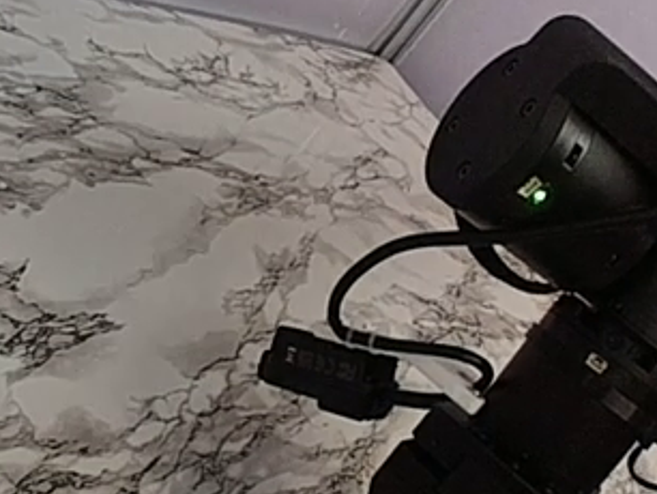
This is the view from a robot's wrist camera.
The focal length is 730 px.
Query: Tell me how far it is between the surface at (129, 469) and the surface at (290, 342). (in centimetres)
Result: 9.6 cm
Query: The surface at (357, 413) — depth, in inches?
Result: 11.0 in
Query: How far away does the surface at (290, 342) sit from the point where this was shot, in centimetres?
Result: 28.5 cm
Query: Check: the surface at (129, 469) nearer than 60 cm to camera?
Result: yes
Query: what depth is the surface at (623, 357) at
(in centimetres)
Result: 22.0 cm
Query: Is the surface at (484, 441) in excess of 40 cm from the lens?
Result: no
